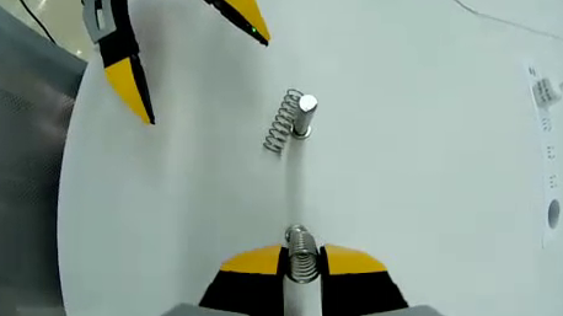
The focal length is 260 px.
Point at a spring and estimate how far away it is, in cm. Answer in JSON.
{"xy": [280, 128], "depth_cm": 21.0}
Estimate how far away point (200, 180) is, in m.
0.192
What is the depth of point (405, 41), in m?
0.254
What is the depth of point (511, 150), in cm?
23.0
